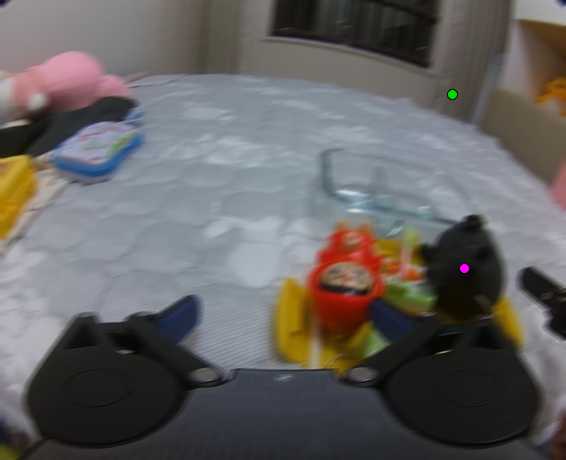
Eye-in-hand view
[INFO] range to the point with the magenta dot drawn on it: 0.16 m.
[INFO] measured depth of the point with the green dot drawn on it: 1.60 m.
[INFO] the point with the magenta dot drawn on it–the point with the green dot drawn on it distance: 2.22 m.
